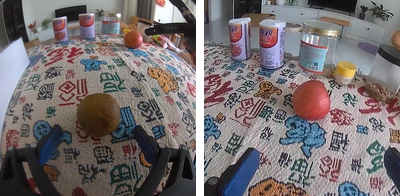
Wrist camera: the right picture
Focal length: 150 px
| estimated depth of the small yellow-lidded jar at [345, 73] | 329 millimetres |
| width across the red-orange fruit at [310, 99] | 60 millimetres |
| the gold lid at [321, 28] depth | 278 millimetres |
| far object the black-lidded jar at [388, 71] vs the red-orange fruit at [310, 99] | the black-lidded jar |
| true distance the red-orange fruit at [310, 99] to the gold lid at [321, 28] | 165 millimetres |
